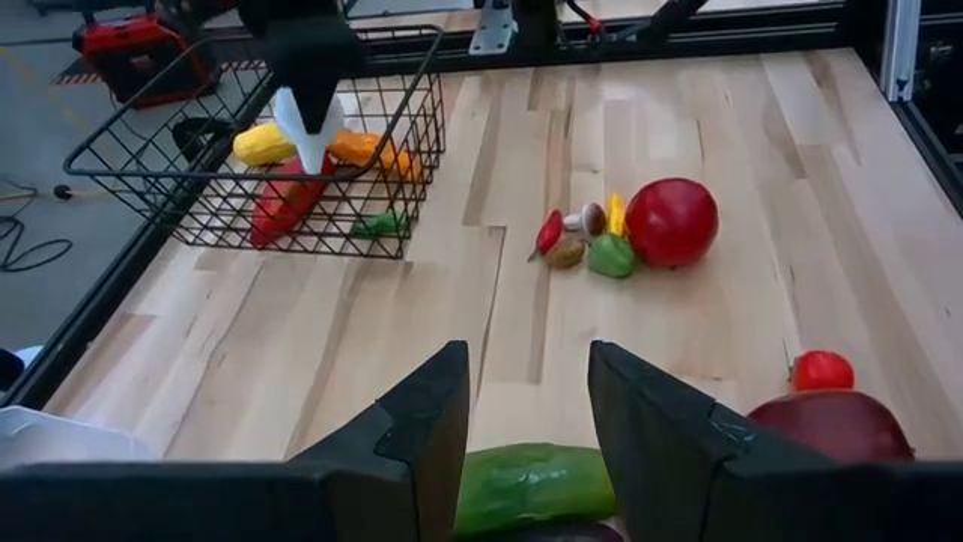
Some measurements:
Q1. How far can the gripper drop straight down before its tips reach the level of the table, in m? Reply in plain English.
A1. The drop is 0.223 m.

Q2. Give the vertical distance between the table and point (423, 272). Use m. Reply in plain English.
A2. It's 0.000 m up.

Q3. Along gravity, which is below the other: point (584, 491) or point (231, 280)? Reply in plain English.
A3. Point (231, 280) is lower.

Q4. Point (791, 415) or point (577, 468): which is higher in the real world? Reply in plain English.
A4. It's point (791, 415).

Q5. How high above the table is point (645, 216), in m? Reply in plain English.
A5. It's 0.044 m up.

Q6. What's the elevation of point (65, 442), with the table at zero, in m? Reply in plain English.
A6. Its height is 0.034 m.

